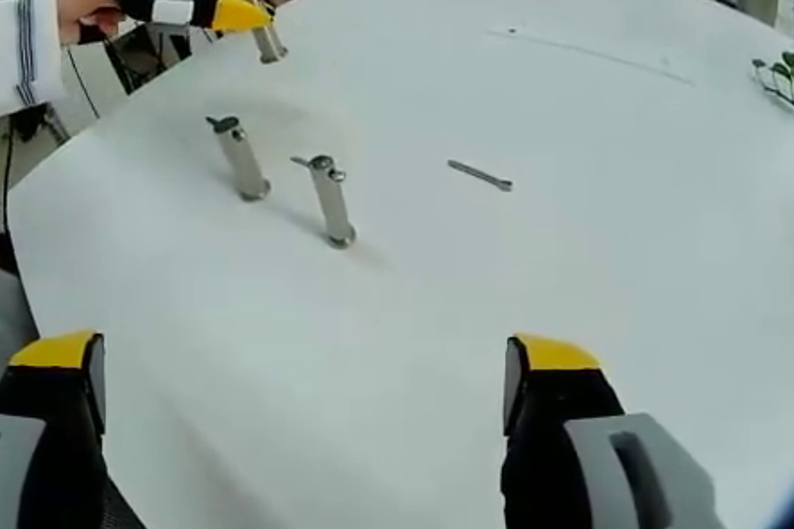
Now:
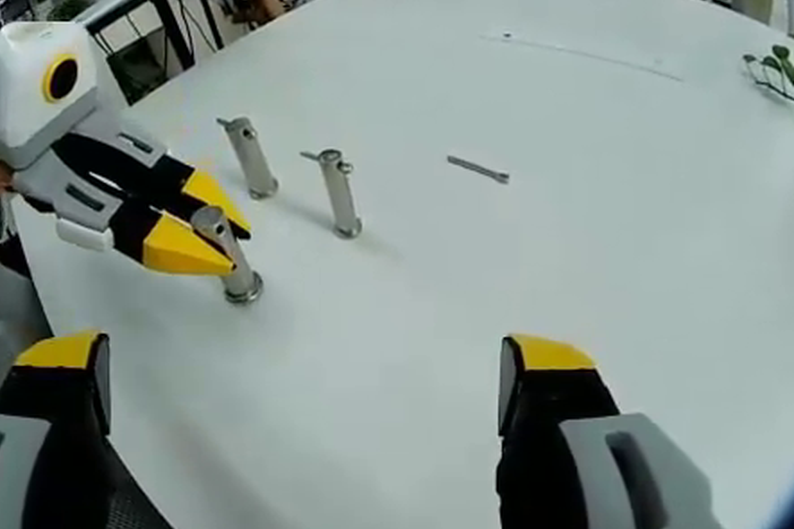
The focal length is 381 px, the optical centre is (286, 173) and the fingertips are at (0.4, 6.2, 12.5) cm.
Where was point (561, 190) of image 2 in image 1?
[566, 198]
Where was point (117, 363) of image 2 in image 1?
[109, 365]
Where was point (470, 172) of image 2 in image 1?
[471, 178]
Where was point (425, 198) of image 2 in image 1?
[423, 204]
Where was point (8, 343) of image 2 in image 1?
[2, 340]
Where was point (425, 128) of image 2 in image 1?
[427, 126]
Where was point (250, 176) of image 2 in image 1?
[239, 178]
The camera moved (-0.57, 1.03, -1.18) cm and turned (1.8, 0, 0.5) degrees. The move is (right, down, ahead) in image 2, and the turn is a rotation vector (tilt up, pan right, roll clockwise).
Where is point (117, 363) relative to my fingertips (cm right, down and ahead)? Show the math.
In image 1: (109, 365)
Lens distortion: too large to triangulate
Estimated depth ≈ 21.2 cm
Right of the camera ≈ -11.2 cm
Down from the camera ≈ 12.6 cm
From the fingertips = (right, down, depth) − fingertips = (-11.2, 12.6, 21.2) − (0.4, 6.2, 12.5) = (-11.6, 6.4, 8.7) cm
Between the fingers? no
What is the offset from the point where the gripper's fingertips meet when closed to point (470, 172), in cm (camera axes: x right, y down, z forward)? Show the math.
In image 1: (471, 178)
Lens distortion: noticeable, but triangulation still works here
Without the rotation = (471, 178) rotated by (-1.8, 0, -0.5) degrees = (471, 188)
Shift in y = 188 − 172 = 16 px
Pixels from centre = 188 − 173 = 15 px
Depth = (focal length × move down − pixels from centre × move ahead) ÷ shift = (381 × 1.03 − 15 × (-1.18)) ÷ 16 = (392.43 − (-17.7)) ÷ 16 = 410.13 ÷ 16 = 25.6 cm
Right of the camera ≈ 13.5 cm
Down from the camera ≈ -0.1 cm
From the fingertips = (right, down, depth) − fingertips = (13.5, -0.1, 25.6) − (0.4, 6.2, 12.5) = (13.1, -6.3, 13.1) cm
Between the fingers? no
